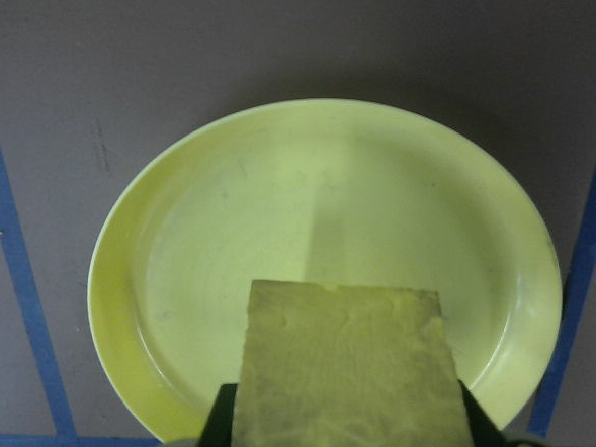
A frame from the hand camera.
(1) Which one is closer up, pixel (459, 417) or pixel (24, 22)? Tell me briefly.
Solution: Weighing pixel (459, 417) against pixel (24, 22) for camera distance, the nearer is pixel (459, 417).
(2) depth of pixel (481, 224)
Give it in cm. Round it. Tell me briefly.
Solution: The camera is separated from pixel (481, 224) by 18 cm.
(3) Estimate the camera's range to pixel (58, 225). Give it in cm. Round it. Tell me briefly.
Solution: The z-distance from the camera to pixel (58, 225) is 20 cm.
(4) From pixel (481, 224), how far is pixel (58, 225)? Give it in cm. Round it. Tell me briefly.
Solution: From pixel (481, 224) to pixel (58, 225) it is 17 cm.
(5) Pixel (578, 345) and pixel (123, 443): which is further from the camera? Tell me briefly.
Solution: Between pixel (123, 443) and pixel (578, 345), the one that lies farther from the camera is pixel (123, 443).
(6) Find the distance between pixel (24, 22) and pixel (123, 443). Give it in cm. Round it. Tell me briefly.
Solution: The distance separating pixel (24, 22) and pixel (123, 443) is roughly 20 cm.
